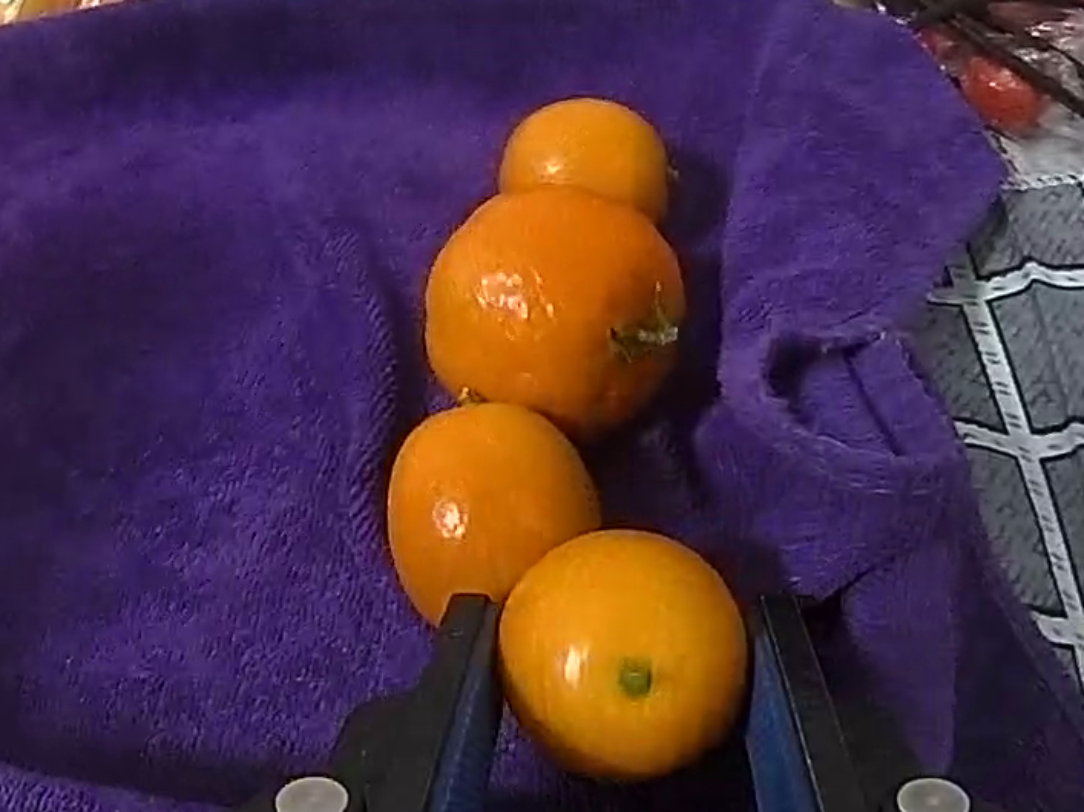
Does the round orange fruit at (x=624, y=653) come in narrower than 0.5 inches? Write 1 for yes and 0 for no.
0
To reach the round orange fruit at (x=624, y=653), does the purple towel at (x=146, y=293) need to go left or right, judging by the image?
right
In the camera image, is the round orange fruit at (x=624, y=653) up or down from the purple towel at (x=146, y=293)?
down
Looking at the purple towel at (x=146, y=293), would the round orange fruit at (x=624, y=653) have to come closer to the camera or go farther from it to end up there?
farther
